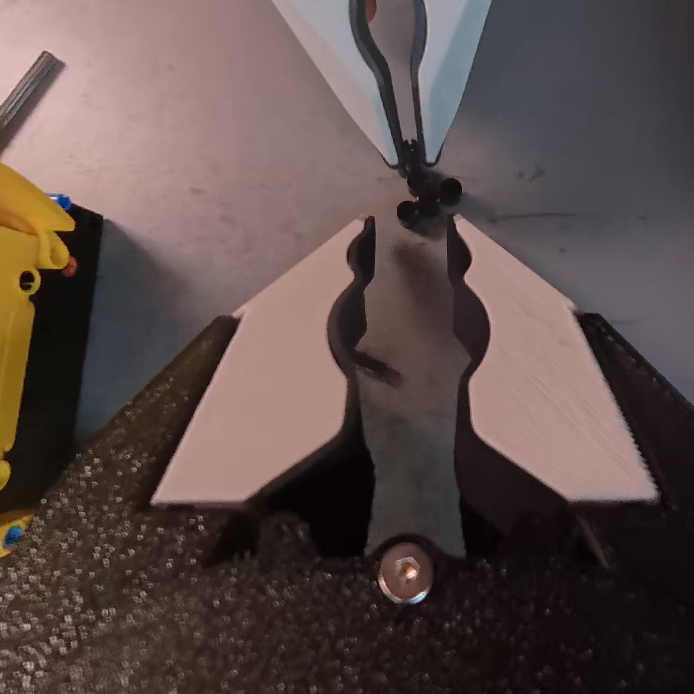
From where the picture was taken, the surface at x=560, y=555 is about 0.062 metres away.
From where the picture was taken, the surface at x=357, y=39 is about 0.106 metres away.
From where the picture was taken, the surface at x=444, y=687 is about 0.049 metres away.
